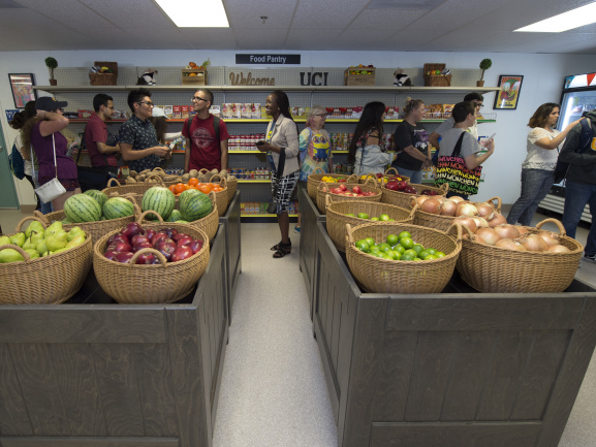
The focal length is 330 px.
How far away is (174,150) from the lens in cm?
533

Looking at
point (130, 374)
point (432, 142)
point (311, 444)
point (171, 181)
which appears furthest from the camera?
point (432, 142)

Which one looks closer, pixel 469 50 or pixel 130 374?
pixel 130 374

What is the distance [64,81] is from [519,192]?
8.28 meters

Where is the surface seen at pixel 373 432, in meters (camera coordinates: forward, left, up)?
(1.52, -0.34, -0.96)

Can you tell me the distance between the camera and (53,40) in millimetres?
4635

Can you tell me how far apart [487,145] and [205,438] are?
3.89 m

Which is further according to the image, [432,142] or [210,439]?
[432,142]

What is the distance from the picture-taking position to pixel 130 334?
3.94ft

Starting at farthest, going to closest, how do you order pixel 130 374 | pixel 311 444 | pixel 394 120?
pixel 394 120, pixel 311 444, pixel 130 374

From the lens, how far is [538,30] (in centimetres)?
461

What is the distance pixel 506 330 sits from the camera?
1414 mm

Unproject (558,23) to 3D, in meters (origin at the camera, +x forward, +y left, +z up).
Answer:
(4.35, -3.24, 2.50)

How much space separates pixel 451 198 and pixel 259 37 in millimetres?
3888

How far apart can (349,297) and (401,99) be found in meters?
5.16

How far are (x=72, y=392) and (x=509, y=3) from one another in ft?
16.0

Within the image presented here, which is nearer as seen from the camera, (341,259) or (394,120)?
(341,259)

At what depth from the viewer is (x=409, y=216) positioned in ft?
6.73

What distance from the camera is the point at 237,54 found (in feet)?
17.7

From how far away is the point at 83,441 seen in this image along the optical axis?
1.36 metres

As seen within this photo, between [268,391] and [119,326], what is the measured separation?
1163 mm

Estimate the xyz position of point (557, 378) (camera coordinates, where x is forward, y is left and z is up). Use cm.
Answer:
(150, -113, -68)

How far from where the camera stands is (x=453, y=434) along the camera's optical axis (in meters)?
1.56
